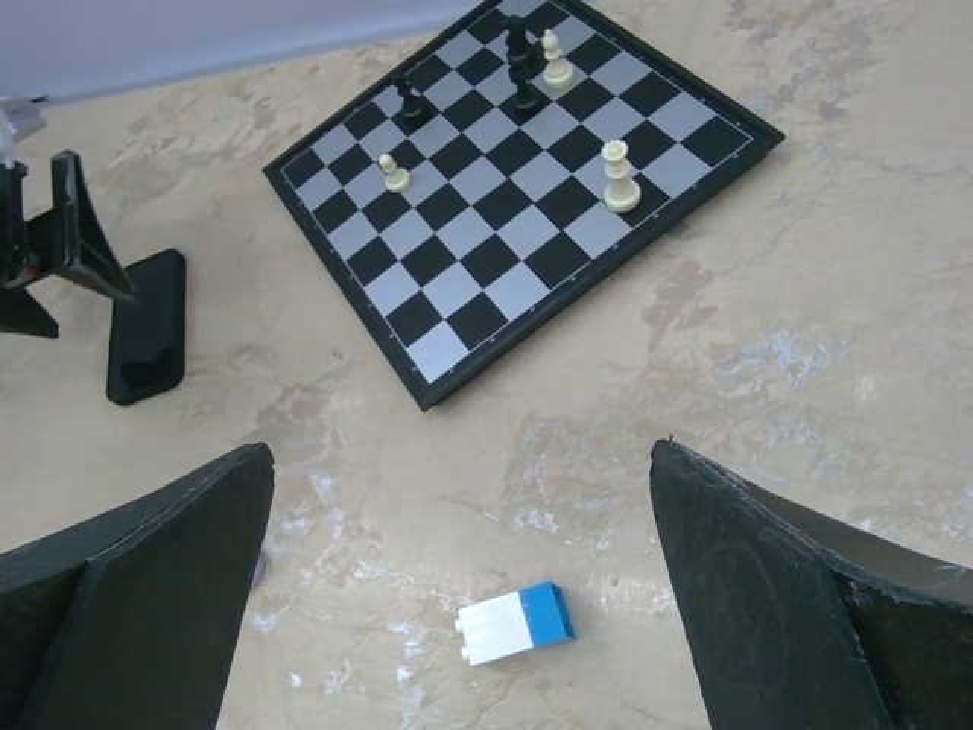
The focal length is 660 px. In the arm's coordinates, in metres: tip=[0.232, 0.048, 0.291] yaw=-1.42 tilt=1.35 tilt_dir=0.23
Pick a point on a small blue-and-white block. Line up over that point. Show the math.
Small blue-and-white block: pixel (516, 624)
Where the gripper would land: (621, 648)
Gap right in the picture ≈ -0.053 m
Gap up in the picture ≈ 0.012 m
Picture right, in the arm's axes = (cos(yaw), sin(yaw)) = (cos(-1.42), sin(-1.42)) = (0.150, -0.989)
Picture up, in the arm's axes = (-sin(yaw), cos(yaw)) = (0.989, 0.150)
Move = gap right · picture right + gap up · picture up = -0.053 · (0.150, -0.989) + 0.012 · (0.989, 0.150) = (0.004, 0.054) m
New position = tip + move = (0.232, 0.048) + (0.004, 0.054) = (0.236, 0.102) m
Distance to move = √(0.004² + 0.054²) = 0.054 m
Lined up before moving (within 0.02 m)? 0.054 ≥ 0.02, so no
